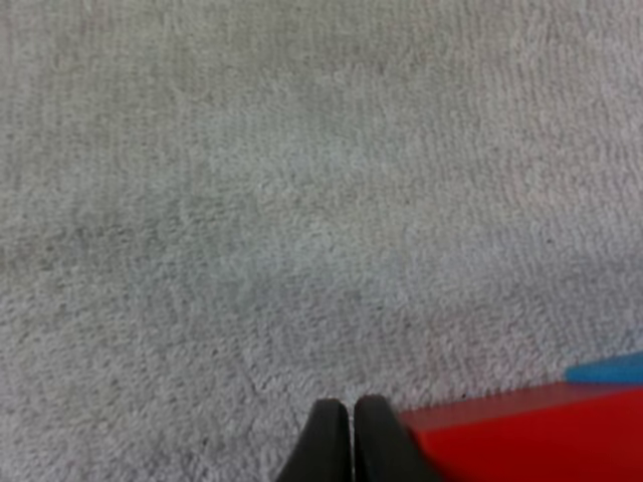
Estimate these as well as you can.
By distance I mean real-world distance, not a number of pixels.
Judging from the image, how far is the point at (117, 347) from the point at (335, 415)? ~7 cm
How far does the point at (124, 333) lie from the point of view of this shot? ~14 cm
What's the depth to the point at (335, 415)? ~9 cm
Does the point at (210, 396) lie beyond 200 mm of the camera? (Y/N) N
